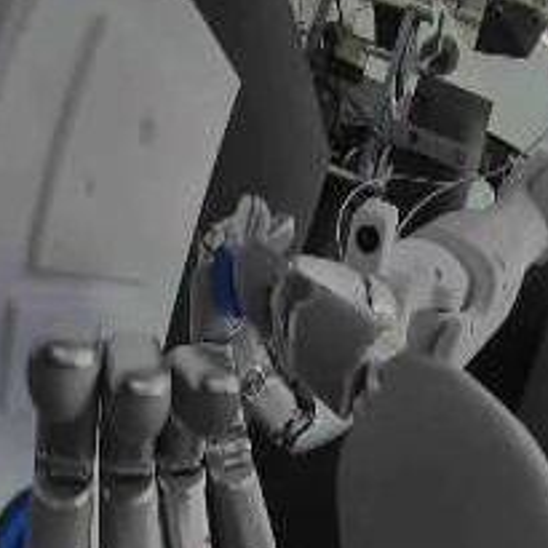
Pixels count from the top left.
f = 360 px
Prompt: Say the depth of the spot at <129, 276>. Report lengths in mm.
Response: About 249 millimeters.

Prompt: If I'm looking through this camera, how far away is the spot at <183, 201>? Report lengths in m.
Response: About 0.290 meters.

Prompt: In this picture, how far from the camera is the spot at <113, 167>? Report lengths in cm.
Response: About 20.0 centimeters.

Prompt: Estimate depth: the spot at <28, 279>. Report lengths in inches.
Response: About 6.6 inches.

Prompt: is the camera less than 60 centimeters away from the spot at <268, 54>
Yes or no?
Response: Yes.

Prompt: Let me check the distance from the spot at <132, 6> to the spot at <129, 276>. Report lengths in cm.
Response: About 14.3 centimeters.

